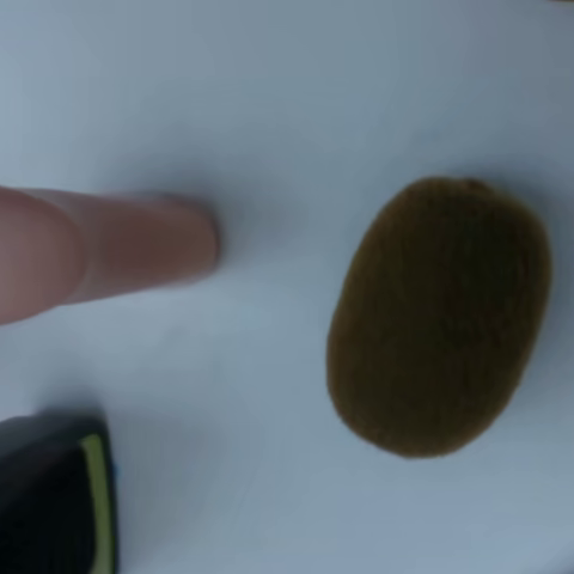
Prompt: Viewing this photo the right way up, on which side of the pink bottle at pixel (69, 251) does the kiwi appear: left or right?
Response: right

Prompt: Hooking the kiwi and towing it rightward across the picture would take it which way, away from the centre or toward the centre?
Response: away from the centre

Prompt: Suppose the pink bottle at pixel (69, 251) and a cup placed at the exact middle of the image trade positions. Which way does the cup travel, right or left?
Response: left

